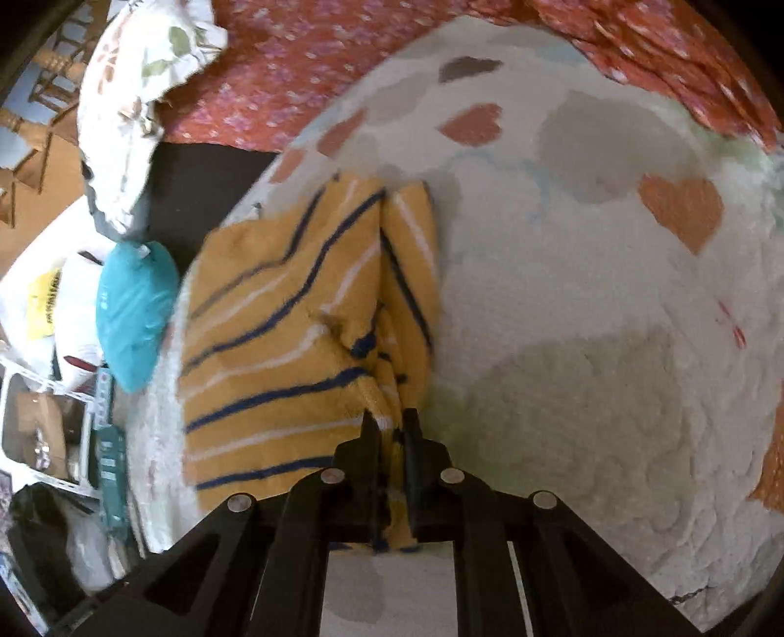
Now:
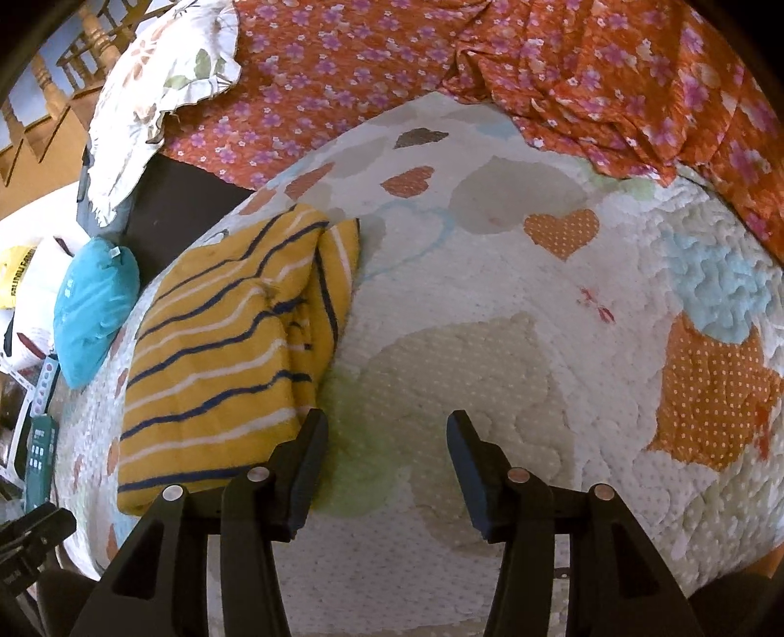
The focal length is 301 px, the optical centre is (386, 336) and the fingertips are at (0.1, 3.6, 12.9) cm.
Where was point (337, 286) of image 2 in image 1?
[419, 277]
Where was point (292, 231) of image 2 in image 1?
[345, 212]
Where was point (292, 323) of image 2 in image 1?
[378, 357]
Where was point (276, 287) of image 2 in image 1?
[340, 315]
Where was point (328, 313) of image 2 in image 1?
[414, 315]
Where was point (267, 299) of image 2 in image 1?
[335, 337]
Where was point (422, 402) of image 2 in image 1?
[546, 443]
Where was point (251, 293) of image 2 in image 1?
[311, 334]
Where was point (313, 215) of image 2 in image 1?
[367, 185]
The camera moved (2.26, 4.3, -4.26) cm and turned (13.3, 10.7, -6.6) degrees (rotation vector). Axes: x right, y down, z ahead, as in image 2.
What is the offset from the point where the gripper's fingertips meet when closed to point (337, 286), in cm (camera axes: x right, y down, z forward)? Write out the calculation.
In image 1: (419, 277)
Lens distortion: small
Without the rotation = (419, 277) rotated by (-13.3, -10.7, 6.6) degrees = (365, 349)
Shift in y = 349 - 286 = 63 px
Pixels from centre = 349 - 336 = 13 px
Depth = (focal length * move down - pixels from centre * move ahead) / shift = (301 * 4.3 - 13 * (-4.26)) / 63 = (1294.3 - (-55.38)) / 63 = 1349.68 / 63 = 21.4 cm
Right of the camera = (x - centre x) * depth / focal length = (337 - 386) * 21.4 / 301 = -3.5 cm
Down from the camera = (y - centre y) * depth / focal length = (286 - 336) * 21.4 / 301 = -3.6 cm
From the fingertips = (right, down, depth) - fingertips = (-3.5, -3.6, 21.4) - (0.1, 3.6, 12.9) = (-3.6, -7.2, 8.5) cm
Would the fingertips close on that exact spot? no
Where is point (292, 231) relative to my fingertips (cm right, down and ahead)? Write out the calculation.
In image 1: (345, 212)
Lens distortion: small
Without the rotation = (345, 212) rotated by (-13.3, -10.7, 6.6) degrees = (301, 278)
Shift in y = 278 - 231 = 47 px
Pixels from centre = 278 - 336 = -58 px
Depth = (focal length * move down - pixels from centre * move ahead) / shift = (301 * 4.3 - (-58) * (-4.26)) / 47 = (1294.3 - 247.08) / 47 = 1047.22 / 47 = 22.3 cm
Right of the camera: about -7.6 cm
Down from the camera: about -8.5 cm
From the fingertips = (right, down, depth) - fingertips = (-7.6, -8.5, 22.3) - (0.1, 3.6, 12.9) = (-7.7, -12.1, 9.4) cm
Would the fingertips close on that exact spot? no
